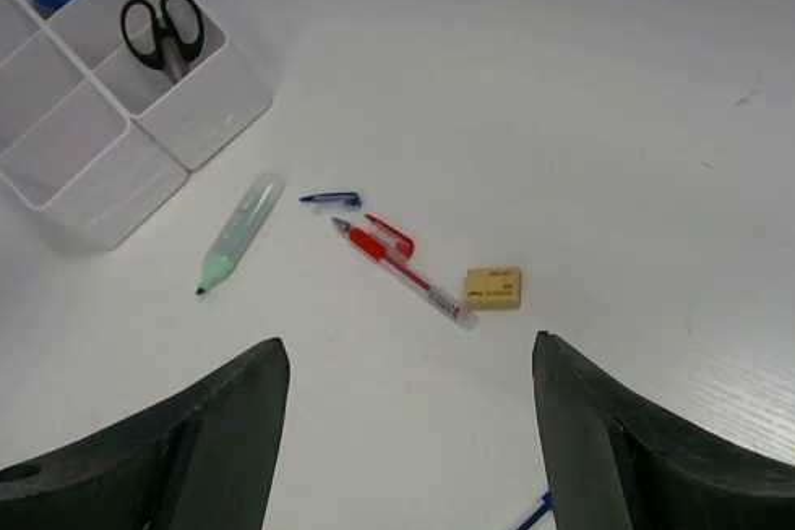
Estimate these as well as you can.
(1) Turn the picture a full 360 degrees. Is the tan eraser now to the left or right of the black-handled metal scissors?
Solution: right
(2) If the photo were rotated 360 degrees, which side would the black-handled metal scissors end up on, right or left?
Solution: left
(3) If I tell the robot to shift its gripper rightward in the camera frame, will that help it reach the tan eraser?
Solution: yes
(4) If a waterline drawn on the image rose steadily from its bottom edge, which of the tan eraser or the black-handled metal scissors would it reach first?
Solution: the tan eraser
